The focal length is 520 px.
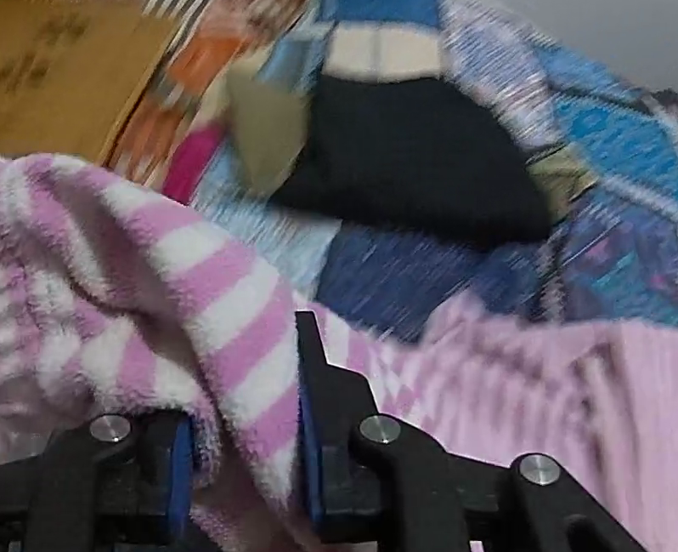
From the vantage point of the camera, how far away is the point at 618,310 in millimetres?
409

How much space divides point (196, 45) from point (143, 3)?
0.421 feet

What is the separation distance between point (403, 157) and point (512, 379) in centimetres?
23.4

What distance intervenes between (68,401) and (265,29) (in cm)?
98.5

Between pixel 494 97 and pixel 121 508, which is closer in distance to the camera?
pixel 121 508

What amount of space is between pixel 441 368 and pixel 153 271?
0.21 metres

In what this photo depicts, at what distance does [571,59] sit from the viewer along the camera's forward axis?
2.638 ft

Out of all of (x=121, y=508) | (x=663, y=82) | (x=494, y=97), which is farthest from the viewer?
(x=663, y=82)

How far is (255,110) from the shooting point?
47.3 cm

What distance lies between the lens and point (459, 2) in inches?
30.28

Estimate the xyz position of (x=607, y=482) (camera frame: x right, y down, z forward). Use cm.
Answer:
(14.7, 11.3, 23.7)

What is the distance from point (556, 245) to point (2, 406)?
445mm

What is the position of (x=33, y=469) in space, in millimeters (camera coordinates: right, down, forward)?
(-45, 32, 66)

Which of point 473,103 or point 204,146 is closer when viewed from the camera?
point 204,146

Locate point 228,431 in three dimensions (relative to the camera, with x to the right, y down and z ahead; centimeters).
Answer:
(-1.8, 2.8, 8.7)

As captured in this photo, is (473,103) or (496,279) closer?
(496,279)

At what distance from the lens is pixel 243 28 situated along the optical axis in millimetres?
881

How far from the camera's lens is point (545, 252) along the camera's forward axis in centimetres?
44.8

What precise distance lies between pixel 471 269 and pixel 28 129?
1.510 feet

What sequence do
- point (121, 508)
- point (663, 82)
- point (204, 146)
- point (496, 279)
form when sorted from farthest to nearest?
point (663, 82)
point (204, 146)
point (496, 279)
point (121, 508)

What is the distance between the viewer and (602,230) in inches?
18.00

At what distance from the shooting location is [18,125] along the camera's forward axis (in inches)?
18.30

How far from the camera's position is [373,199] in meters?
0.42
